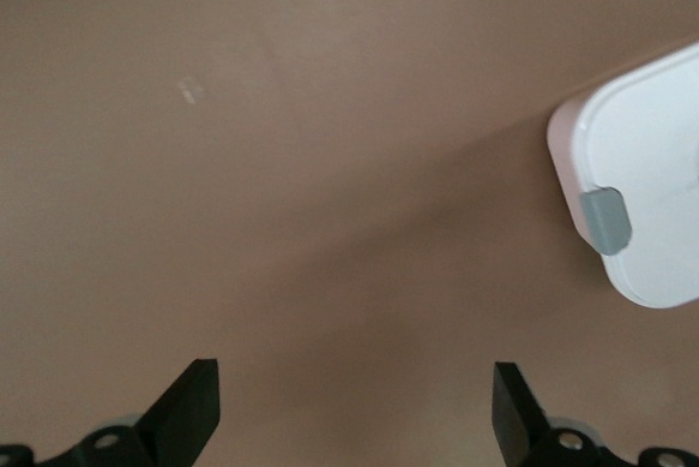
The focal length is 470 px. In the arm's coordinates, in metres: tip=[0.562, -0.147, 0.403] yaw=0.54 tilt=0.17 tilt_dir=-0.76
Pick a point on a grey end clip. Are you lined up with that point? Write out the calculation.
Grey end clip: pixel (603, 205)
Where the gripper would land: (362, 166)
Offset right in the image: about 0.225 m
Offset up in the image: about -0.019 m
Image right, in the arm's axes = (cos(yaw), sin(yaw)) = (cos(0.54), sin(0.54)) = (0.858, 0.514)
Image up, in the arm's axes = (-sin(yaw), cos(yaw)) = (-0.514, 0.858)
Move = offset right * image right + offset up * image up = 0.225 * (0.858, 0.514) + (-0.019) * (-0.514, 0.858) = (0.203, 0.099) m
New position = tip + move = (0.562, -0.147) + (0.203, 0.099) = (0.765, -0.048) m
Length of the move = sqrt(0.203^2 + 0.099^2) = 0.226 m
Lined up (within 0.02 m)? 0.226 >= 0.02, so no
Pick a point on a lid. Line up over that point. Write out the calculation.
Lid: pixel (673, 136)
Where the gripper would land: (362, 166)
Offset right in the image: about 0.289 m
Offset up in the image: about 0.044 m
Image right, in the arm's axes = (cos(yaw), sin(yaw)) = (cos(0.54), sin(0.54)) = (0.858, 0.514)
Image up, in the arm's axes = (-sin(yaw), cos(yaw)) = (-0.514, 0.858)
Move = offset right * image right + offset up * image up = 0.289 * (0.858, 0.514) + 0.044 * (-0.514, 0.858) = (0.225, 0.186) m
New position = tip + move = (0.562, -0.147) + (0.225, 0.186) = (0.787, 0.039) m
Length of the move = sqrt(0.225^2 + 0.186^2) = 0.292 m
Lined up before moving (within 0.02 m)? 0.292 >= 0.02, so no
